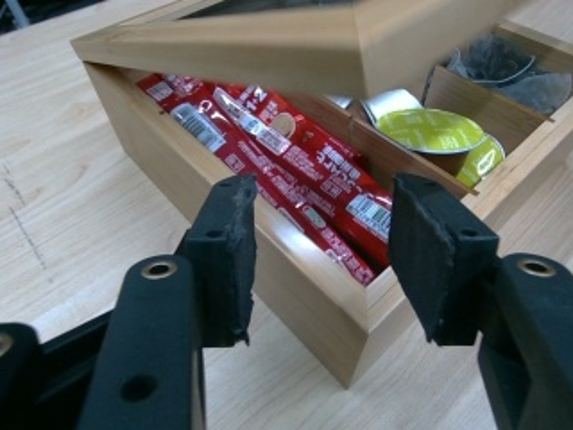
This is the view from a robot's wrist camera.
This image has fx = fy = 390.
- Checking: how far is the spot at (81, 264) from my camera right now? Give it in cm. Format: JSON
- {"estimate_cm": 23.2}
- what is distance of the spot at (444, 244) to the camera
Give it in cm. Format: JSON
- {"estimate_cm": 7.6}
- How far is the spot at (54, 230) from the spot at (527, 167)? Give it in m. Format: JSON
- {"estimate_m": 0.268}
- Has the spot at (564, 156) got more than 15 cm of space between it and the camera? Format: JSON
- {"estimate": true}
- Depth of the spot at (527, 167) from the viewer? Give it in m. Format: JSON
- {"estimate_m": 0.172}
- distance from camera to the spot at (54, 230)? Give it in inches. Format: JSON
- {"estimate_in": 9.7}
